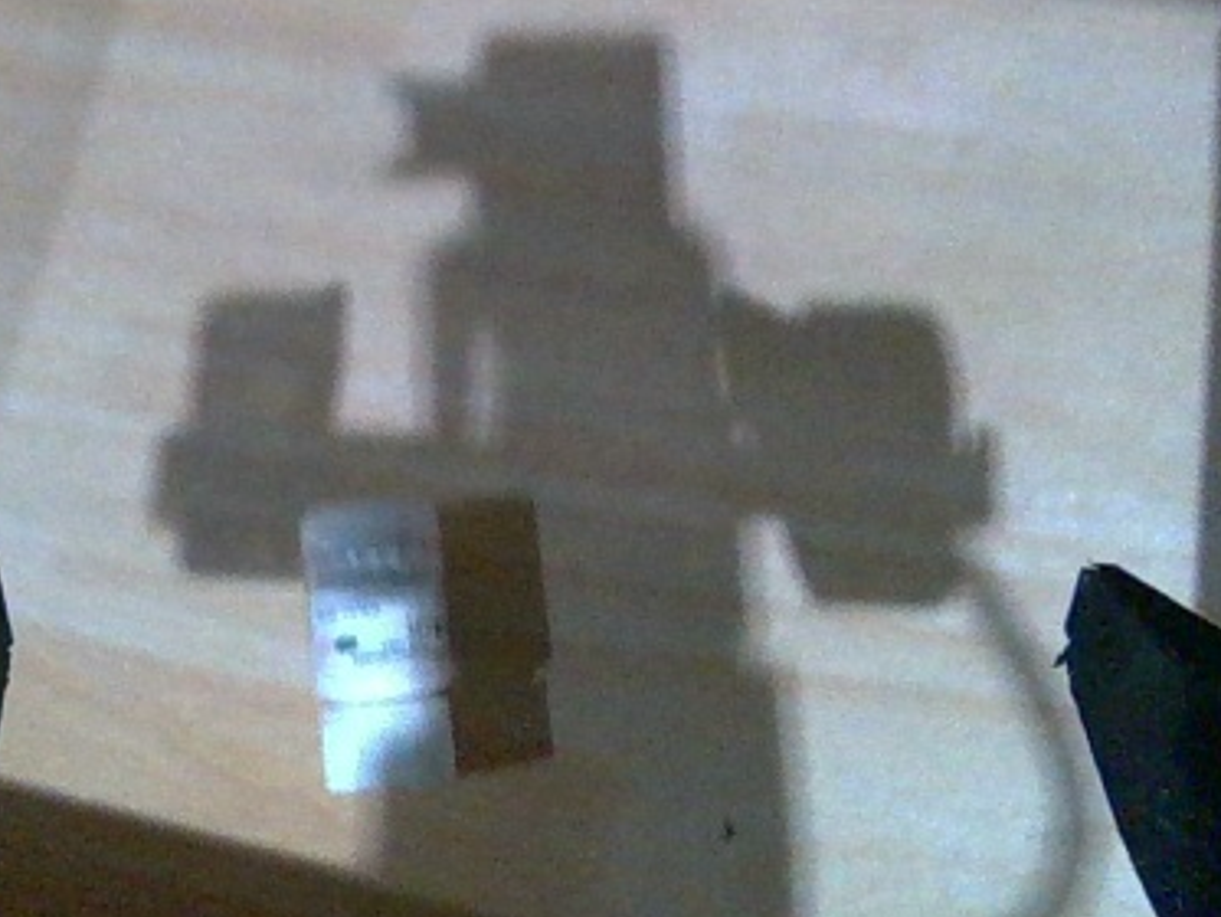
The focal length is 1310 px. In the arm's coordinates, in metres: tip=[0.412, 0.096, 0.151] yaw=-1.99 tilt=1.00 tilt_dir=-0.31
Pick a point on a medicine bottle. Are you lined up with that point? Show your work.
Medicine bottle: pixel (381, 640)
Spot straight below the gripper: (602, 843)
Offset right in the picture ≈ -0.045 m
Offset up in the picture ≈ 0.039 m
Picture right, in the arm's axes = (cos(yaw), sin(yaw)) = (cos(-1.99), sin(-1.99)) = (-0.407, -0.913)
Picture up, in the arm's axes = (-sin(yaw), cos(yaw)) = (0.913, -0.407)
Move = offset right · picture right + offset up · picture up = -0.045 · (-0.407, -0.913) + 0.039 · (0.913, -0.407) = (0.054, 0.025) m
New position = tip + move = (0.412, 0.096) + (0.054, 0.025) = (0.466, 0.121) m
Length of the move = √(0.054² + 0.025²) = 0.060 m
Lined up (within 0.02 m)? 0.060 ≥ 0.02, so no
